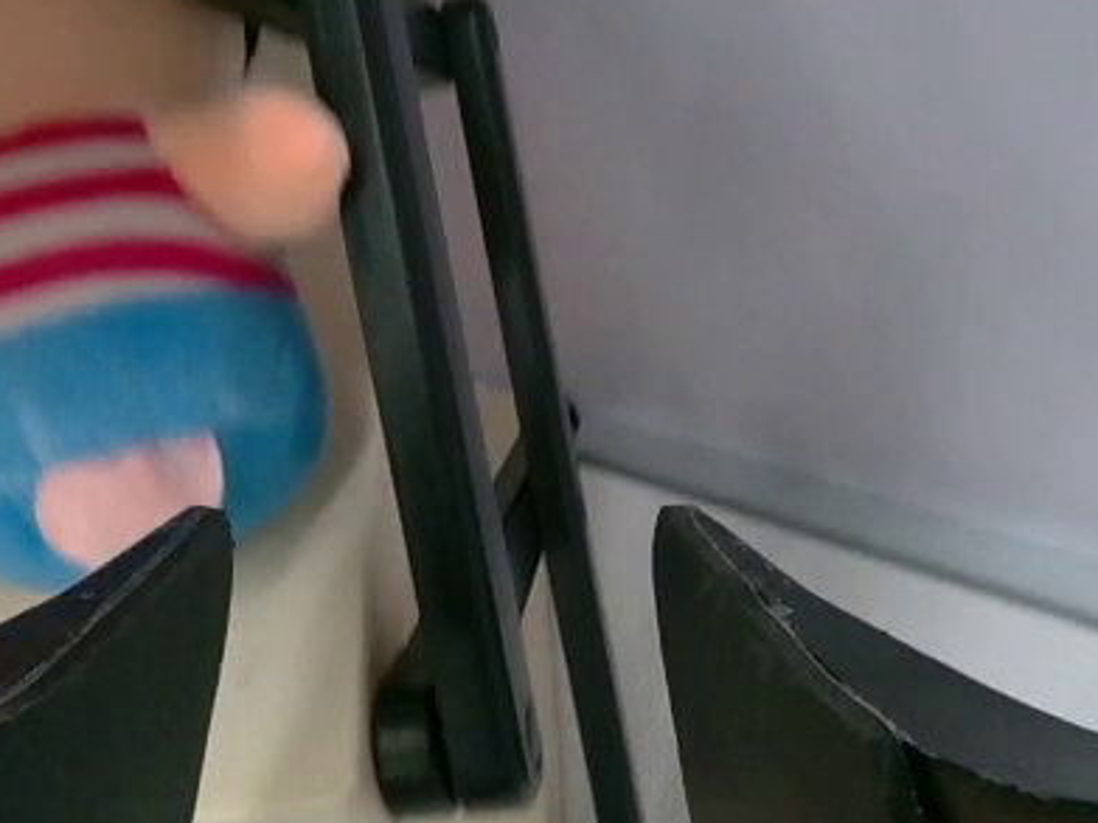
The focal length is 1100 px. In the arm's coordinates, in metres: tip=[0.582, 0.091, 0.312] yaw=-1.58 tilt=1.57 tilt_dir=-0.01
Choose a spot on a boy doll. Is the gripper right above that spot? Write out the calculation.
Boy doll: pixel (21, 290)
Where the gripper would land: (504, 665)
Gap right in the image: about -0.062 m
Gap up in the image: about 0.040 m
Image right, in the arm's axes = (cos(yaw), sin(yaw)) = (cos(-1.58), sin(-1.58)) = (-0.009, -1.000)
Image up, in the arm's axes = (-sin(yaw), cos(yaw)) = (1.000, -0.009)
Move = gap right * image right + gap up * image up = -0.062 * (-0.009, -1.000) + 0.040 * (1.000, -0.009) = (0.041, 0.062) m
New position = tip + move = (0.582, 0.091) + (0.041, 0.062) = (0.623, 0.153) m
Length of the move = sqrt(0.041^2 + 0.062^2) = 0.074 m
Lined up (within 0.02 m)? 0.074 >= 0.02, so no
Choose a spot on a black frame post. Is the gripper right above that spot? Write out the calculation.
Black frame post: pixel (414, 403)
Where the gripper would land: (504, 665)
Gap right in the image: about -0.006 m
Gap up in the image: about 0.028 m
Image right, in the arm's axes = (cos(yaw), sin(yaw)) = (cos(-1.58), sin(-1.58)) = (-0.009, -1.000)
Image up, in the arm's axes = (-sin(yaw), cos(yaw)) = (1.000, -0.009)
Move = gap right * image right + gap up * image up = -0.006 * (-0.009, -1.000) + 0.028 * (1.000, -0.009) = (0.028, 0.006) m
New position = tip + move = (0.582, 0.091) + (0.028, 0.006) = (0.610, 0.097) m
Length of the move = sqrt(0.028^2 + 0.006^2) = 0.029 m
Lined up (within 0.02 m)? 0.029 >= 0.02, so no
